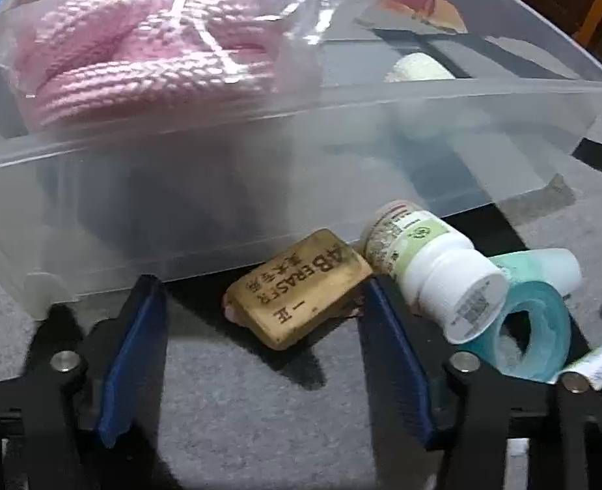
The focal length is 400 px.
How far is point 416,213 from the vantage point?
12.6 centimetres

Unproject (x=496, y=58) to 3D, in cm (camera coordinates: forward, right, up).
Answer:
(20.2, 12.2, 10.7)

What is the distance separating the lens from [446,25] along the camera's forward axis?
23.2 cm

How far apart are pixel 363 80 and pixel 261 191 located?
0.146 metres

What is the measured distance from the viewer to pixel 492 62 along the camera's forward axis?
8.20 inches

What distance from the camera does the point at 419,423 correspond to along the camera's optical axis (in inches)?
2.85

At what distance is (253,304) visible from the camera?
0.112m

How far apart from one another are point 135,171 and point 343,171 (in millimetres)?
56

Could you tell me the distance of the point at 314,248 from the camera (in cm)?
12.1

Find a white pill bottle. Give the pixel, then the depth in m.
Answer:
[436,275], 0.108 m

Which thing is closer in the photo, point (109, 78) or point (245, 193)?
point (109, 78)

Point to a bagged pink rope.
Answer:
(143, 47)

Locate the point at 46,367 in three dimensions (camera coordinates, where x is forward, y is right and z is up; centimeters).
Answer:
(7.0, -5.2, -2.8)

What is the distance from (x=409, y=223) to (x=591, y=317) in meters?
0.110

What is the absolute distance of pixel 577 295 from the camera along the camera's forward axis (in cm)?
15.2

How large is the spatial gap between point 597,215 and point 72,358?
0.810ft

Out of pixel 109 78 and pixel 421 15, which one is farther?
pixel 421 15

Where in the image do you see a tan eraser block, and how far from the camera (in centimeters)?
(299,296), 11.4 centimeters

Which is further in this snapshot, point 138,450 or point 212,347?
point 212,347

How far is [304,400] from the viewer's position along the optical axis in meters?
0.118
